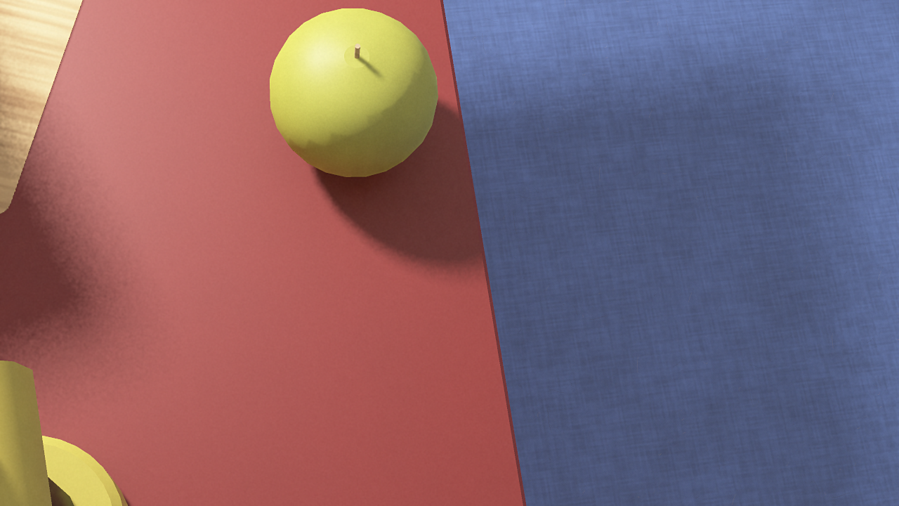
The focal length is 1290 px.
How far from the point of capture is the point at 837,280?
1.513 metres

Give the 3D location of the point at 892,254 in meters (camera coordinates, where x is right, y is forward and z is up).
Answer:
(0.524, 1.532, -0.001)

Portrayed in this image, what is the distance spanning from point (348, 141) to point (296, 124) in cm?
2.7

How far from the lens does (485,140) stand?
1.525 meters

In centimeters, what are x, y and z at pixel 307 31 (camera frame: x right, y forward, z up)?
(-6.8, 62.2, 10.7)

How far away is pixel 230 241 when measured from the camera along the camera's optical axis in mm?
654

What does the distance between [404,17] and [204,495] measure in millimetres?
276

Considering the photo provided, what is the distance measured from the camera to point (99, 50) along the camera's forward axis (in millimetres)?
681

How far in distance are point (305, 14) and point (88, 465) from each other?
0.269m

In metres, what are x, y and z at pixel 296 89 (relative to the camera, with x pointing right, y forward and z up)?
(-0.073, 0.613, 0.077)

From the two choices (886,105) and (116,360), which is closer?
(116,360)

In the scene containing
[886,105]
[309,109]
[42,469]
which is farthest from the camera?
[886,105]

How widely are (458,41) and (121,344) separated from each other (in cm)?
99.7

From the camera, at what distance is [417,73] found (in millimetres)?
621

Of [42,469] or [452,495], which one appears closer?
[42,469]

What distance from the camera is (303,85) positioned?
61.0 cm

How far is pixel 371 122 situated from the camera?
24.03 inches

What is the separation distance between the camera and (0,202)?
0.647m

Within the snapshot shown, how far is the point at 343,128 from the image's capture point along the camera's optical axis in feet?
2.001

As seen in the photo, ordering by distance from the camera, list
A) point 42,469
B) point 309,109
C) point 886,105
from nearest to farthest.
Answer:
point 42,469, point 309,109, point 886,105

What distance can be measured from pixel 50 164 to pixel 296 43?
0.477 feet

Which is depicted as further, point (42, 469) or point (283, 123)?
point (283, 123)

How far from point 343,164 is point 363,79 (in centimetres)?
4.5
